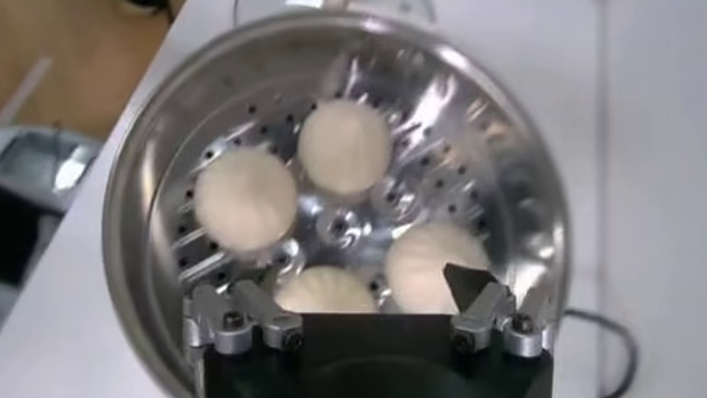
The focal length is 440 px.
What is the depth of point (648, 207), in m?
0.47
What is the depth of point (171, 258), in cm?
31.9
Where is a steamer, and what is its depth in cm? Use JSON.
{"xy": [139, 188], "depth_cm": 29.7}
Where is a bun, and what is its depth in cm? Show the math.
Position in the image: (344, 143)
Edges: (331, 191), (358, 103)
Apparent size = √((358 − 331)² + (191 − 103)²) = 92 px
True size ≈ 7.1 cm
Distance from the camera = focal length × true size / apparent size = 440 × 7.1 / 92 = 34.0 cm
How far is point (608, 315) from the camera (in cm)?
48.6
